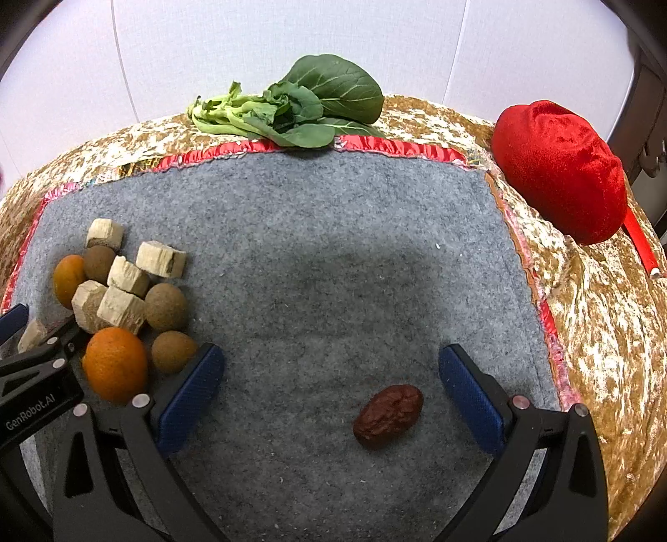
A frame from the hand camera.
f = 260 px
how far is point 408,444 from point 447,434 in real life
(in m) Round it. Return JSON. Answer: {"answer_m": 0.02}
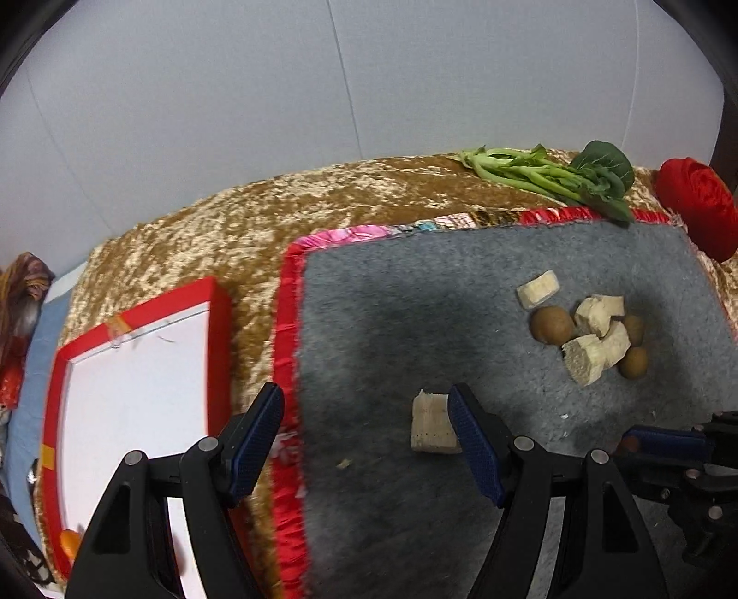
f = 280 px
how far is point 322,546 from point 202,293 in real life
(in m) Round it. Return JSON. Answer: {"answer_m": 0.18}
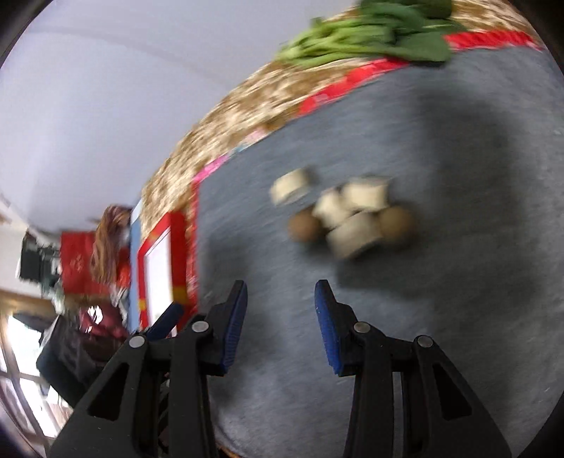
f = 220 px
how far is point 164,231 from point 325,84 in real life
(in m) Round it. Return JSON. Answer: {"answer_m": 0.33}
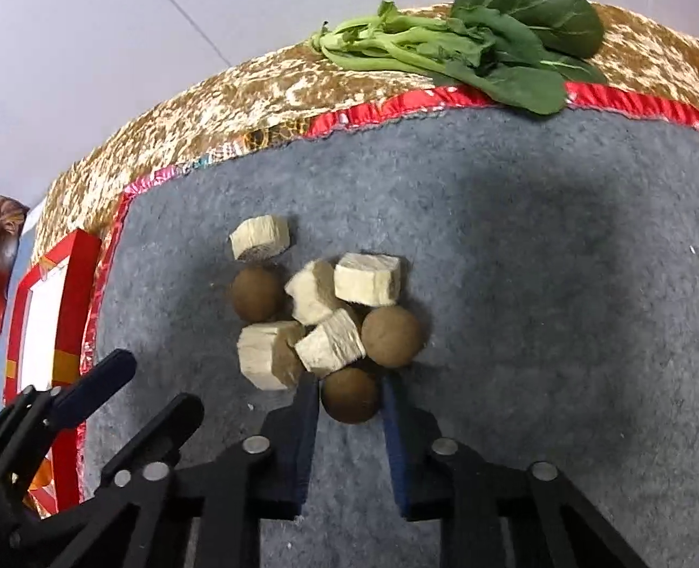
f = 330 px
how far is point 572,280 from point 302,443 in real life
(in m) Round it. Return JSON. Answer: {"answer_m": 0.11}
